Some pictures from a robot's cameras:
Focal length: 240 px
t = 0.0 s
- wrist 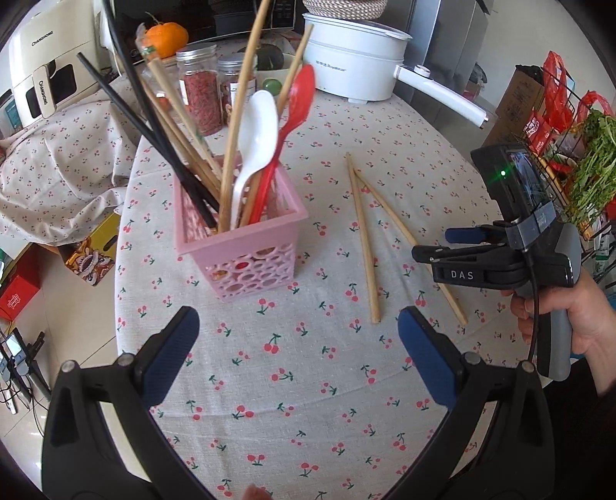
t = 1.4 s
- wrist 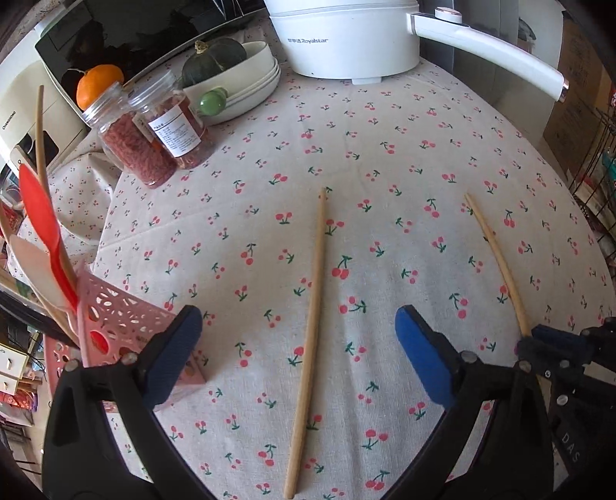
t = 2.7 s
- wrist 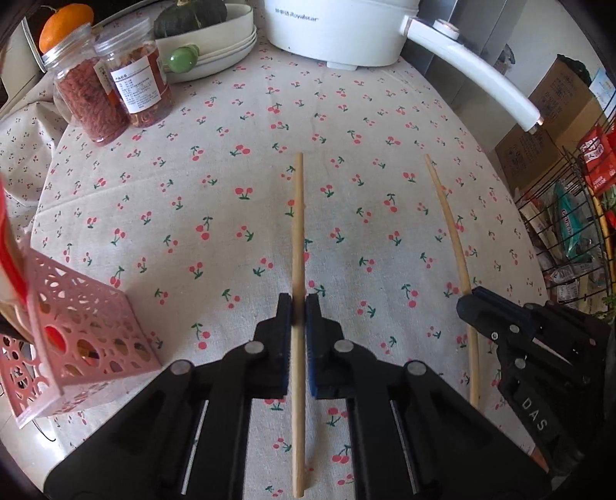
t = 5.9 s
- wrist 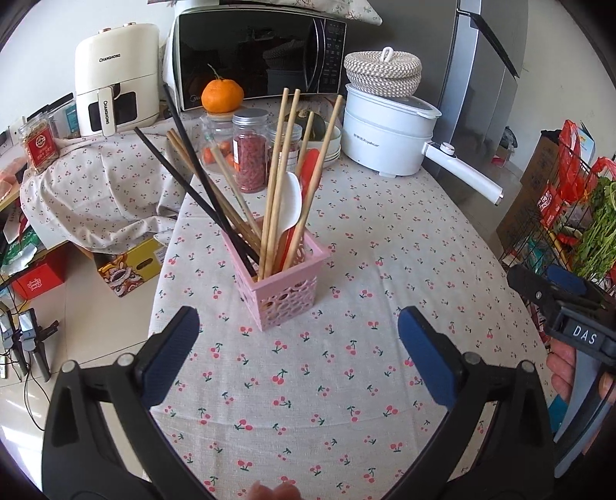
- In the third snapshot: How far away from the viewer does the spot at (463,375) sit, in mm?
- Around 134 mm.
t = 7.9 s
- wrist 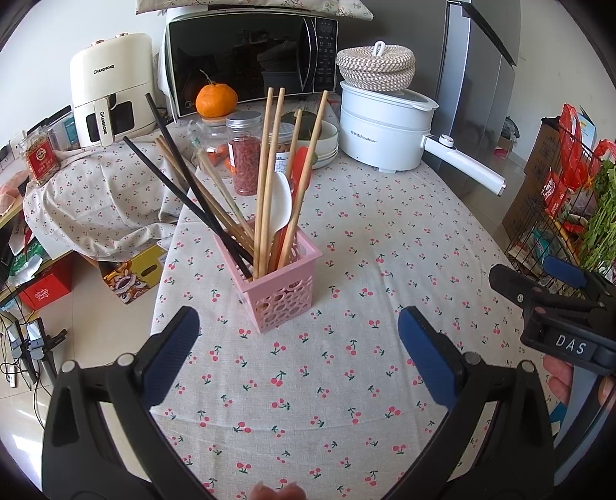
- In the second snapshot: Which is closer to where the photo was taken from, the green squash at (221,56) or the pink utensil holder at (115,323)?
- Going with the pink utensil holder.
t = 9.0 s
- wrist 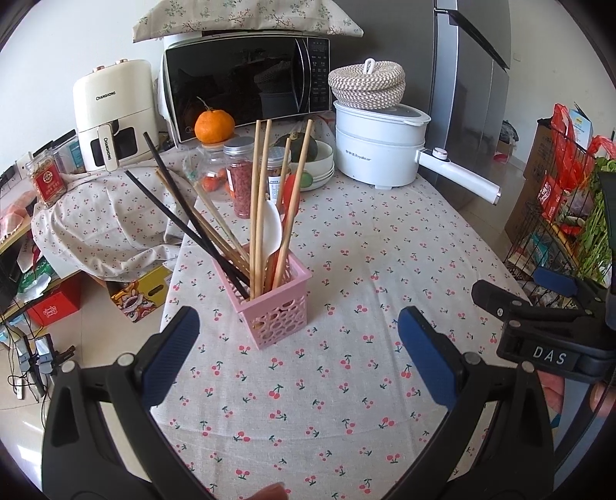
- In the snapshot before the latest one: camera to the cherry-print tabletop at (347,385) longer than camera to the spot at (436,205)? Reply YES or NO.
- NO.
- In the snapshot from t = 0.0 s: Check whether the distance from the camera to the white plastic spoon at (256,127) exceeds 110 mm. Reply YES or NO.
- YES.
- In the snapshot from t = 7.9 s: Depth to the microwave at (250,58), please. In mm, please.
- Maybe 432 mm.
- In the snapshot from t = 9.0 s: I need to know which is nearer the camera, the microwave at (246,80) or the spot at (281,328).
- The spot at (281,328) is in front.
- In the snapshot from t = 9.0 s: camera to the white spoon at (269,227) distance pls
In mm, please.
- The white spoon at (269,227) sits about 228 mm away.
